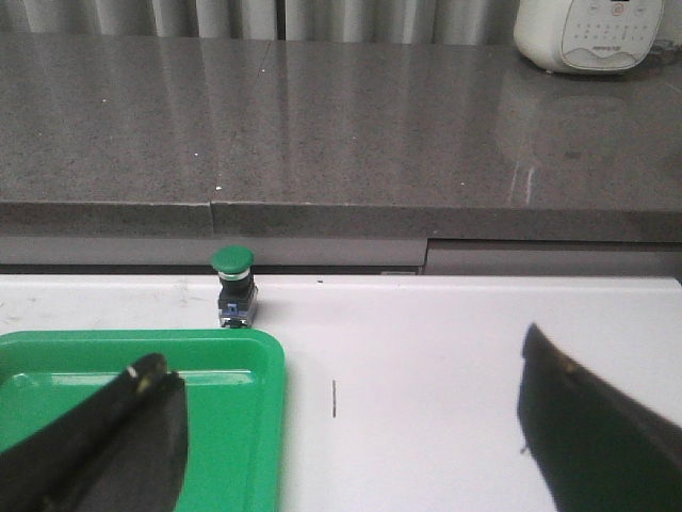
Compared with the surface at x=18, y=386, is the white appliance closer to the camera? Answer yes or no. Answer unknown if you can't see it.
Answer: No.
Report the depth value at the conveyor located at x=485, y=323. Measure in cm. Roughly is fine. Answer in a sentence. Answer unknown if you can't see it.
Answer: unknown
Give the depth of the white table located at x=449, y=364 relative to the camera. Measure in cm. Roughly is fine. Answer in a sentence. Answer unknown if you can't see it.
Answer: The camera sees the white table located at x=449, y=364 at a depth of 48 cm.
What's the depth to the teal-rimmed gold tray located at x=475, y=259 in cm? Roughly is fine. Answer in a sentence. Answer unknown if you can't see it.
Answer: unknown
